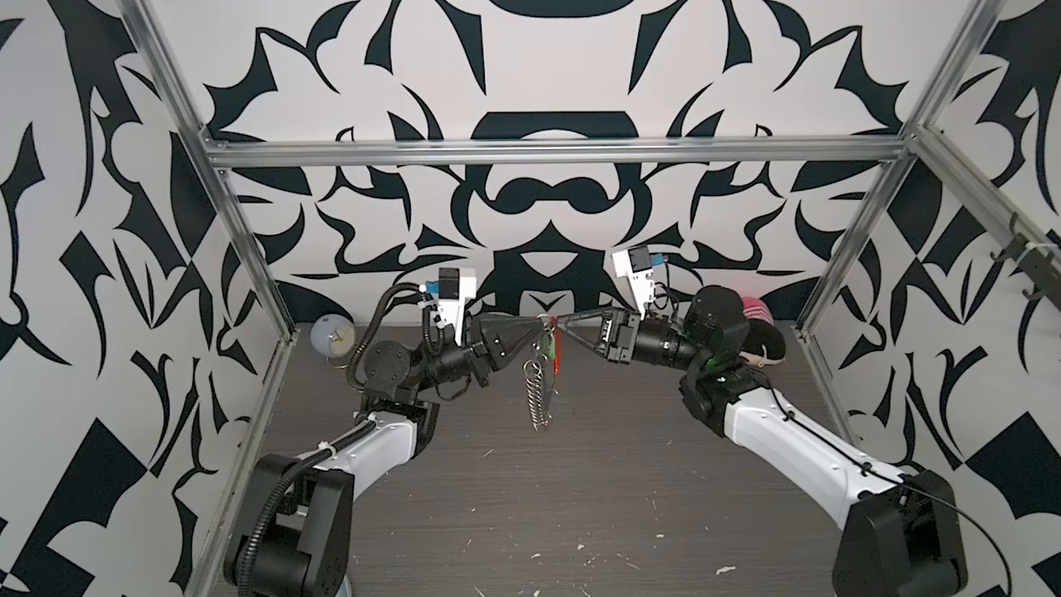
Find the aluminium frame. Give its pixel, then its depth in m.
(228, 152), 0.951 m
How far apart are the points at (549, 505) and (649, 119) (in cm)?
68.7
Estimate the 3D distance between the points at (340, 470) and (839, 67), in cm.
96.2
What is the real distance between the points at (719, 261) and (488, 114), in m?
0.570
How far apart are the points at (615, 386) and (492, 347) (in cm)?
16.6
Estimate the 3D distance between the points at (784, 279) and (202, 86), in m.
1.163
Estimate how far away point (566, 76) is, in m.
0.881
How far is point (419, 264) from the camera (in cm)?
115.3
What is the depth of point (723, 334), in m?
0.613
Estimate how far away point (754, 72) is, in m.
0.878
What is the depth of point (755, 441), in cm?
60.2
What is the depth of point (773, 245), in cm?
114.2
